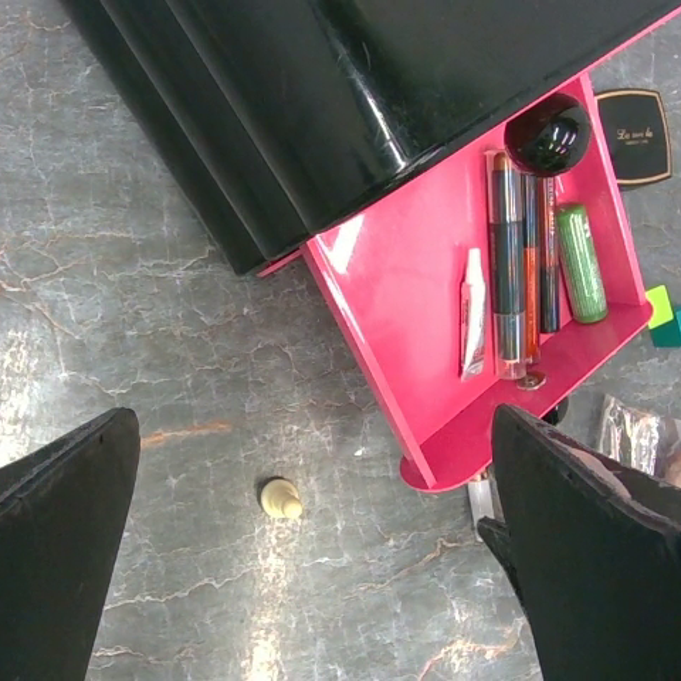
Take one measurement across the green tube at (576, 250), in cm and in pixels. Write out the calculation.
Actual size ≈ 6.9 cm
Endpoints: (567, 206), (592, 322)
Size in the image = √((592 - 567)² + (322 - 206)²) = 119 px
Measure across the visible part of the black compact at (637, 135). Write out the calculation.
Actual size ≈ 6.6 cm
Endpoints: (626, 90), (649, 183)
Size in the image = √((649 - 626)² + (183 - 90)²) = 96 px
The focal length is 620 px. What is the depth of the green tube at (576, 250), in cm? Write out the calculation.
Distance from the camera = focal length × actual size / size in the image = 620 × 6.9 / 119 = 35.9 cm
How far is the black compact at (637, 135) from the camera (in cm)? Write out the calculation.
Distance from the camera = focal length × actual size / size in the image = 620 × 6.6 / 96 = 42.6 cm
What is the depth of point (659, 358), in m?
0.444
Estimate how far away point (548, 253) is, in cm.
33.3
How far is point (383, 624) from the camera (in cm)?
36.6
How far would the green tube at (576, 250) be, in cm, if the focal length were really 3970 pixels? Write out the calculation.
Distance from the camera = focal length × actual size / size in the image = 3970 × 6.9 / 119 = 230.2 cm
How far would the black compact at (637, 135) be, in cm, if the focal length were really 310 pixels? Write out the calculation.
Distance from the camera = focal length × actual size / size in the image = 310 × 6.6 / 96 = 21.3 cm
